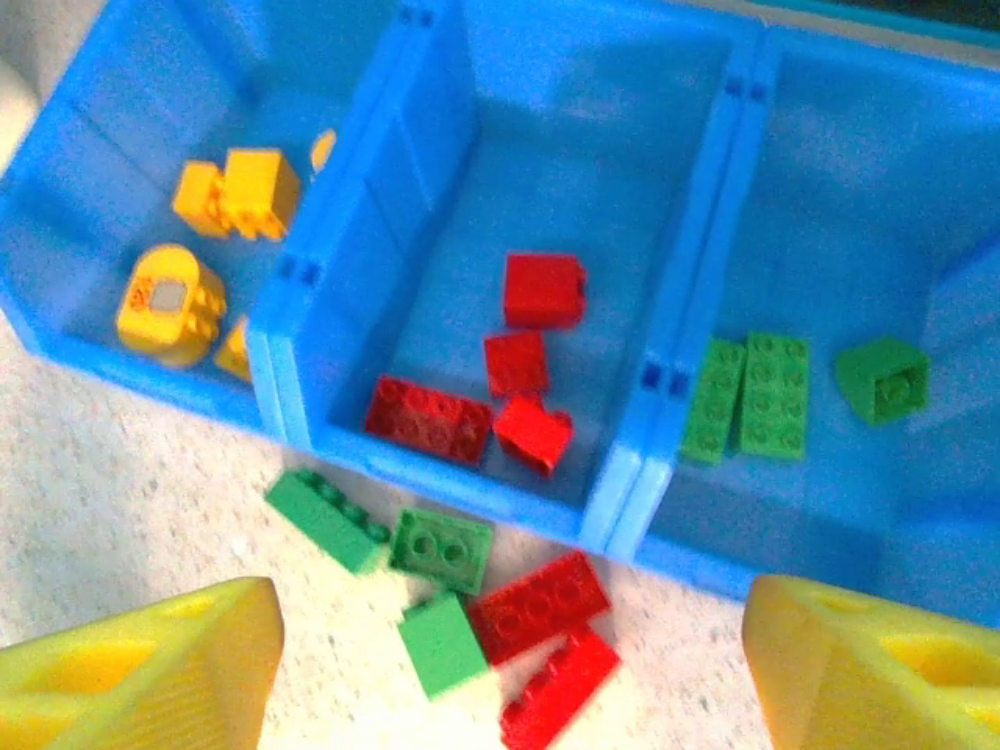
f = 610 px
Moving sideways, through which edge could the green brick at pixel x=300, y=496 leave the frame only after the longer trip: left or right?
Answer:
right
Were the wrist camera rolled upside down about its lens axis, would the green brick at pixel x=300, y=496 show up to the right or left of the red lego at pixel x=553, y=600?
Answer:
right
